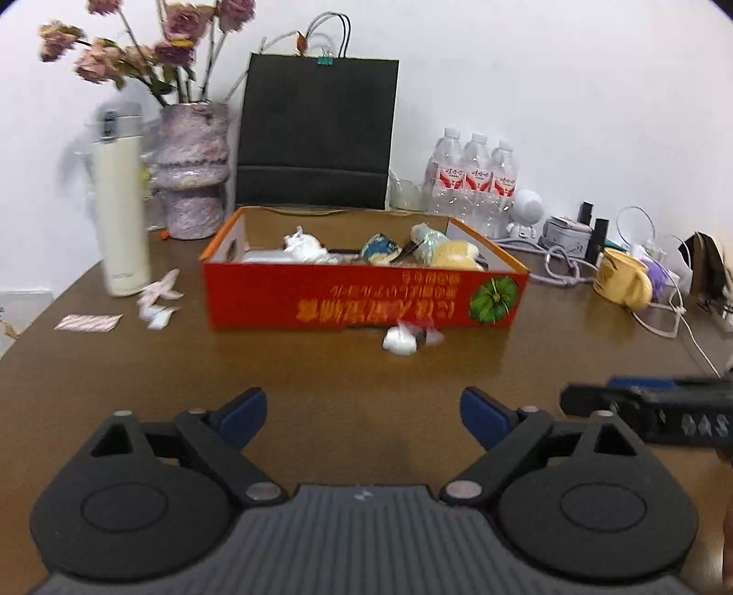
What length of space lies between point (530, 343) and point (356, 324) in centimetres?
19.1

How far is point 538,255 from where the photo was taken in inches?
26.19

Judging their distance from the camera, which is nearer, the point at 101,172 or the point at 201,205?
the point at 101,172

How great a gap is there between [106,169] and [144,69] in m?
0.252

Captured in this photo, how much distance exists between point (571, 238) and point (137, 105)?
859 mm

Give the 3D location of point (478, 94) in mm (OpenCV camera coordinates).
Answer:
(235, -443, 582)

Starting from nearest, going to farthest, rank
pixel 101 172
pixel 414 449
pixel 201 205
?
pixel 414 449, pixel 101 172, pixel 201 205

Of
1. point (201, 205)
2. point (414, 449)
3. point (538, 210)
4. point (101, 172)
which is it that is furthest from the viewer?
point (538, 210)

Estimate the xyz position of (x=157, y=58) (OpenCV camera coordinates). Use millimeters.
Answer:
(-291, -349, 317)

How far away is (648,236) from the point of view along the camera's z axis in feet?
2.641

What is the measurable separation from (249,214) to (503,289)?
360 millimetres

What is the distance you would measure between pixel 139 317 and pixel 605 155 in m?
1.029

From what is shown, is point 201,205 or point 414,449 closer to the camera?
point 414,449

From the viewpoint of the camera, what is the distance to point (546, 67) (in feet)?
1.814

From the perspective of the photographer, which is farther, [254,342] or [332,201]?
[332,201]

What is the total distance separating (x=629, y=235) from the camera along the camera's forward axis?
0.795 meters

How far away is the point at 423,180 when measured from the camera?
668 mm

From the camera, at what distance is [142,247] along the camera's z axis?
343 mm

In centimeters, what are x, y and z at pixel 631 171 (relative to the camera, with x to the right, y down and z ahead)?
(75.7, -38.7, 69.5)

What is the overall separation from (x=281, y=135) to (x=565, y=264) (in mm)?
602

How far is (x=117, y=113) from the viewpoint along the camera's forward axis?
24.4 cm

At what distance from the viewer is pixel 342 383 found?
262mm

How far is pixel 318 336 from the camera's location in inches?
12.43
